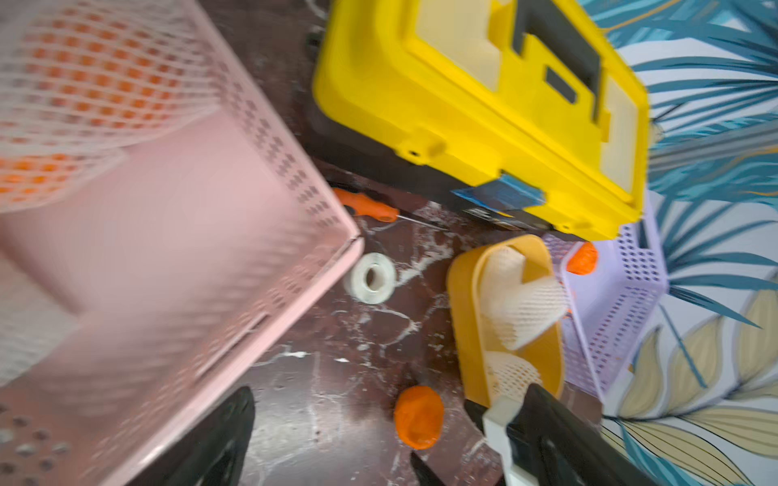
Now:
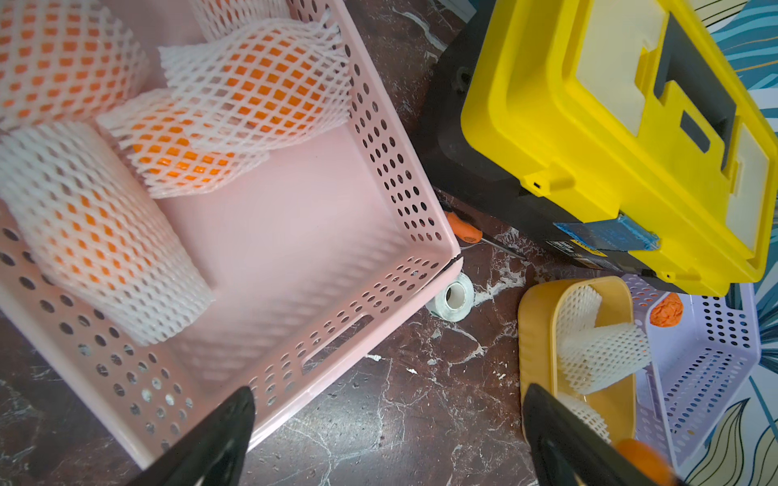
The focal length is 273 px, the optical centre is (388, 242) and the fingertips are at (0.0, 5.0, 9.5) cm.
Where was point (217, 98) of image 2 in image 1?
[15, 89]
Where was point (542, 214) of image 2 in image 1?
[438, 183]
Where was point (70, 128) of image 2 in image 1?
out of view
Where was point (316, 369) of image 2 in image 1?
[202, 382]
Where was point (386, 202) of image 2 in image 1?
[285, 191]
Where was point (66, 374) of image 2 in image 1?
out of view
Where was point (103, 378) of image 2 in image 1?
out of view
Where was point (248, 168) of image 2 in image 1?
[98, 170]
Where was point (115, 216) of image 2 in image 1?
out of view
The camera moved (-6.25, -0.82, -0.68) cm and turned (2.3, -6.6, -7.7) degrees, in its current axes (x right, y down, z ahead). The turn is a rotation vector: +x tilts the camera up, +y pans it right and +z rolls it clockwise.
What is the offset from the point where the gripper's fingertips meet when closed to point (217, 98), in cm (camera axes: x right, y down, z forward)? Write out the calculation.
Match in image 1: (15, 89)
Lens distortion: small
Without the rotation = (15, 89) rotated by (-2.3, 6.6, 7.7) degrees = (118, 82)
Disparity in x = 118 − 217 = -99 px
Pixels from centre = 118 − 388 = -270 px
Depth = (focal length × move right − pixels from centre × move ahead) ÷ disparity = (273 × (-6.25) − (-270) × (-0.68)) ÷ (-99) = (-1706.25 − 183.6) ÷ (-99) = -1889.85 ÷ (-99) = 19.1 cm
Right of the camera ≈ -12.0 cm
Down from the camera ≈ -9.5 cm
Offset = (right, down, depth) − fingertips = (-12.0, -9.5, 19.1) − (0.0, 5.0, 9.5) = (-12.0, -14.5, 9.6) cm
Is that point where the fingertips would close? no
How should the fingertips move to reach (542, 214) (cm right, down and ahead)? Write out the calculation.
Match in image 1: (438, 183)
Lens distortion: small
Without the rotation = (438, 183) rotated by (-2.3, 6.6, 7.7) degrees = (478, 202)
Disparity in x = 478 − 542 = -64 px
Pixels from centre = 478 − 388 = 90 px
Depth = (focal length × move right − pixels from centre × move ahead) ÷ disparity = (273 × (-6.25) − 90 × (-0.68)) ÷ (-64) = (-1706.25 − (-61.2)) ÷ (-64) = -1645.05 ÷ (-64) = 25.7 cm
Right of the camera ≈ 14.5 cm
Down from the camera ≈ -2.5 cm
Offset = (right, down, depth) − fingertips = (14.5, -2.5, 25.7) − (0.0, 5.0, 9.5) = (14.5, -7.5, 16.2) cm
Is that point where the fingertips would close? no
